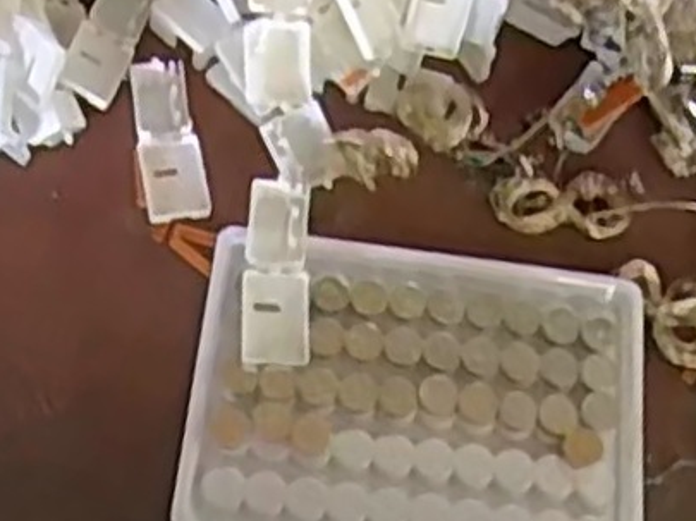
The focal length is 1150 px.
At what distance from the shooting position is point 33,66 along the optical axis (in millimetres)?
334

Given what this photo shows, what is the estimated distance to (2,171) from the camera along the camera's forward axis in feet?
1.18

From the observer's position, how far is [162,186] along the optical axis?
359 millimetres

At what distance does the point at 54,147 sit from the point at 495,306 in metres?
0.15

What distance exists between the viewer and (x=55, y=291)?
0.35m

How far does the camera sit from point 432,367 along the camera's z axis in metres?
0.34

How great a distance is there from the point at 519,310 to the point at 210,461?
0.10 meters

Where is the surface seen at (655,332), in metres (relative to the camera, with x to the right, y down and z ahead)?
(0.094, 0.022, 0.355)

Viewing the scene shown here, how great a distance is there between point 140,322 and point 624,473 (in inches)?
5.84

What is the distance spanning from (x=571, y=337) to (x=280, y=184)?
9.8 cm

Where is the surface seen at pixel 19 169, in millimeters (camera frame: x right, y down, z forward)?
(-105, -29, 363)

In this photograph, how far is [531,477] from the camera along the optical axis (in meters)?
0.33

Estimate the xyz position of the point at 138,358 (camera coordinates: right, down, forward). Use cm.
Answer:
(-6.3, 2.9, 34.0)

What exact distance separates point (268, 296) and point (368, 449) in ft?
0.17

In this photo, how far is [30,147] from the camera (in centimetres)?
36.3

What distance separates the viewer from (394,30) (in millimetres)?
364

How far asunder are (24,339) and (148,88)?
0.09 meters

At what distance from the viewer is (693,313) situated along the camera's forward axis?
360 mm
